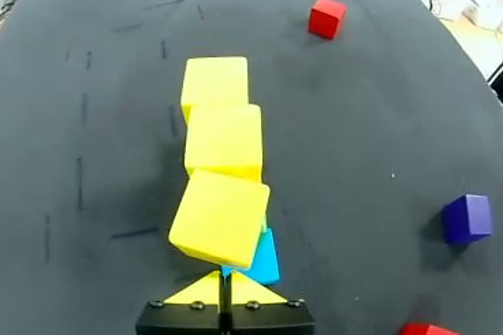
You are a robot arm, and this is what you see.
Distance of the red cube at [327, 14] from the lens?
24.4 centimetres

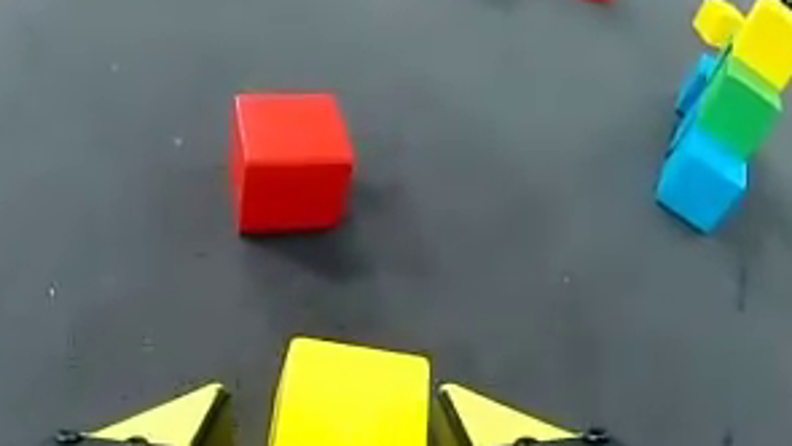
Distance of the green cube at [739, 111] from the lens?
19.6 centimetres

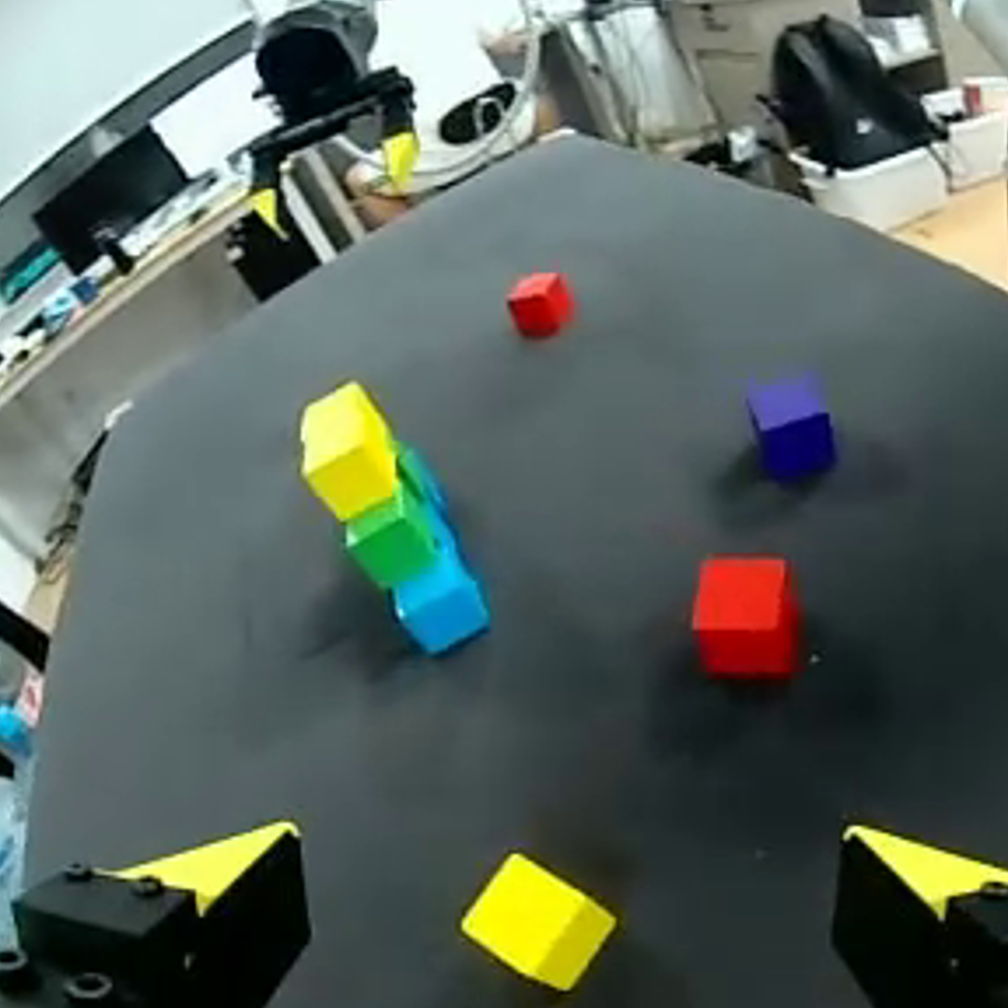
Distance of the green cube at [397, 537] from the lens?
30.7 centimetres

